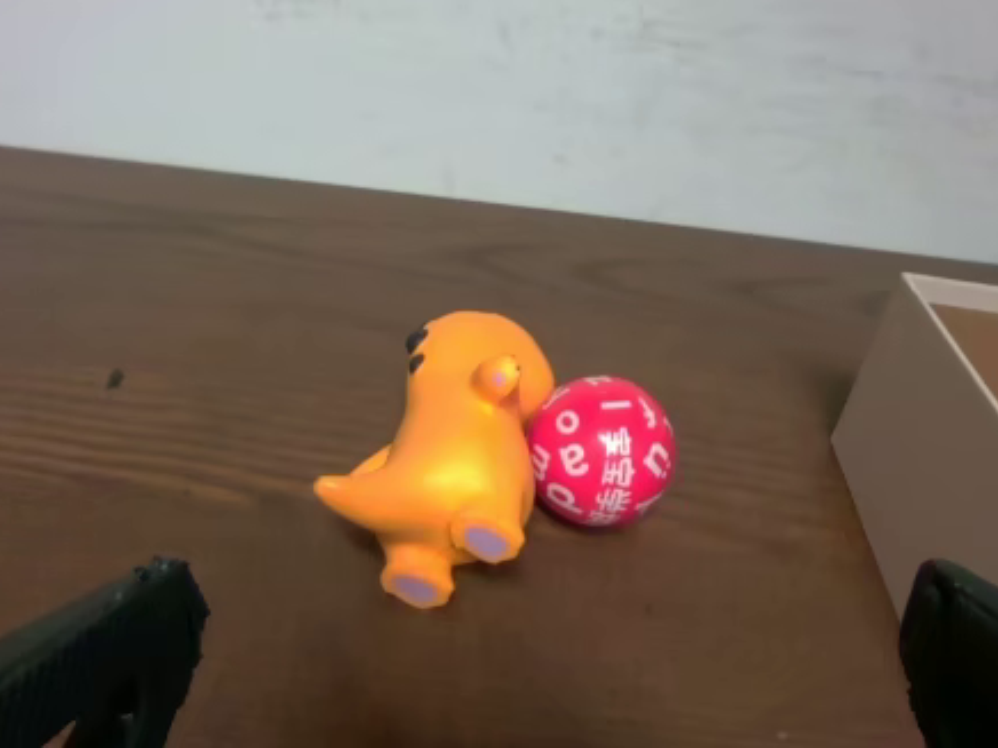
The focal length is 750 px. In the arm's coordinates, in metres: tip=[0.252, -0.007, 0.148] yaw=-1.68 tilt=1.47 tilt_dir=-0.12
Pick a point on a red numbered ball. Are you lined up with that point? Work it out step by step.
Red numbered ball: at (603, 438)
Spot straight below the gripper: below the image
Error right in the image ≈ 0.039 m
Error up in the image ≈ 0.164 m
Image right, in the arm's axes = (cos(yaw), sin(yaw)) = (cos(-1.68), sin(-1.68)) = (-0.109, -0.994)
Image up, in the arm's axes = (-sin(yaw), cos(yaw)) = (0.994, -0.109)
Move = error right × image right + error up × image up = 0.039 × (-0.109, -0.994) + 0.164 × (0.994, -0.109) = (0.159, -0.057) m
New position = tip + move = (0.252, -0.007) + (0.159, -0.057) = (0.411, -0.064) m
Length of the move = √(0.159² + (-0.057)²) = 0.169 m
Lined up (within 0.02 m)? 0.169 ≥ 0.02, so no
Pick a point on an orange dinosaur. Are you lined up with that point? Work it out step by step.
Orange dinosaur: at (438, 492)
Spot straight below the gripper: below the image
Error right in the image ≈ -0.021 m
Error up in the image ≈ 0.123 m
Image right, in the arm's axes = (cos(yaw), sin(yaw)) = (cos(-1.68), sin(-1.68)) = (-0.109, -0.994)
Image up, in the arm's axes = (-sin(yaw), cos(yaw)) = (0.994, -0.109)
Move = error right × image right + error up × image up = -0.021 × (-0.109, -0.994) + 0.123 × (0.994, -0.109) = (0.125, 0.007) m
New position = tip + move = (0.252, -0.007) + (0.125, 0.007) = (0.377, 0.000) m
Length of the move = √(0.125² + 0.007²) = 0.125 m
Lined up (within 0.02 m)? 0.125 ≥ 0.02, so no
